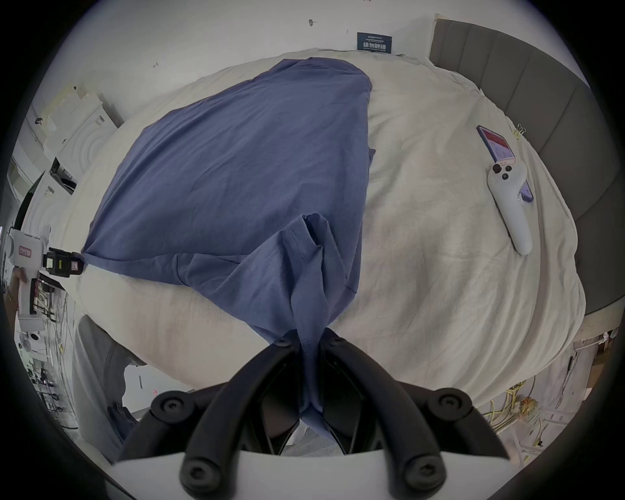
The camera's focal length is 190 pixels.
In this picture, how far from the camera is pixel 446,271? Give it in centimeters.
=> 13.6 cm.
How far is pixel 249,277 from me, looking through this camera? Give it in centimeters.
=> 13.0 cm.
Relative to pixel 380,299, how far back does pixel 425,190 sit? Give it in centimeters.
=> 2.9 cm.
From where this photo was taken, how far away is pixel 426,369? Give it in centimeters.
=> 11.2 cm.
